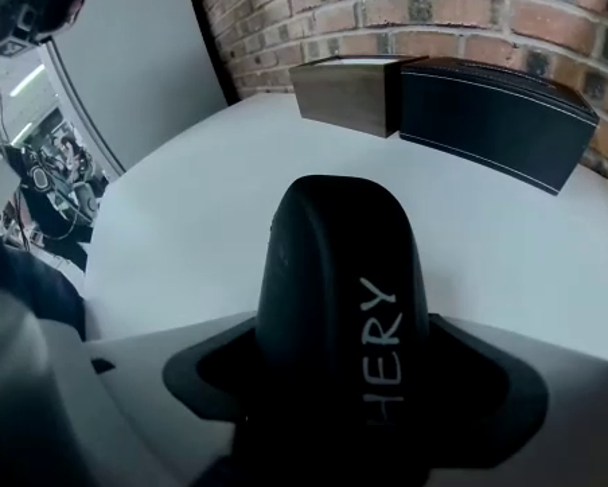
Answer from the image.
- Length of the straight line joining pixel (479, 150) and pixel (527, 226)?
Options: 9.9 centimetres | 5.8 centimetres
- 9.9 centimetres
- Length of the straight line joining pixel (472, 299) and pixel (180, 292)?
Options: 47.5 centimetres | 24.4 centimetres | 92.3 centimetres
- 24.4 centimetres
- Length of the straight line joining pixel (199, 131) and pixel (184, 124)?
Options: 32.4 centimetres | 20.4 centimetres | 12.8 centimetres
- 32.4 centimetres
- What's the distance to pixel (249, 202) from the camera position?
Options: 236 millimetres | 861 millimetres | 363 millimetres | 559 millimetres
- 236 millimetres
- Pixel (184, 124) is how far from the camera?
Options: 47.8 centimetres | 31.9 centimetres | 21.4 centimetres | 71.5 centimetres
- 71.5 centimetres
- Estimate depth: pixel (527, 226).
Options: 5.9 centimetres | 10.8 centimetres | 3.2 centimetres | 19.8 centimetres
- 10.8 centimetres
